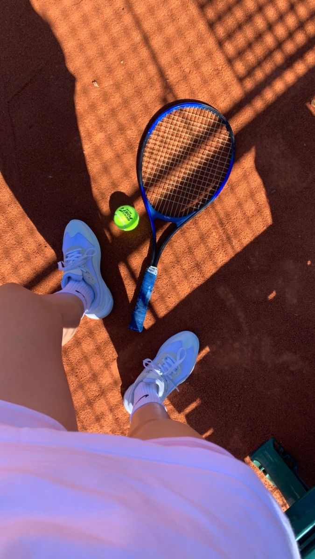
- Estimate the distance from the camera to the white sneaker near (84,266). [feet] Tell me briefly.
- 4.1 feet or so.
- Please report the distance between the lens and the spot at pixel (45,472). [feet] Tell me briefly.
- Somewhere near 2.1 feet.
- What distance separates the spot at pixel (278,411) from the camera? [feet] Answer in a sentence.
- It's 4.2 feet away.
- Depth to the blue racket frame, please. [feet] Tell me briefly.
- Somewhere near 4.1 feet.
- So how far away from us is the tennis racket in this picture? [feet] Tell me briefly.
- Roughly 4.1 feet from the viewpoint.
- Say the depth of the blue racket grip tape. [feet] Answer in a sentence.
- The camera is 4.0 feet from the blue racket grip tape.
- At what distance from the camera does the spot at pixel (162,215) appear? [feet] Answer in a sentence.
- I'd estimate 4.1 feet.
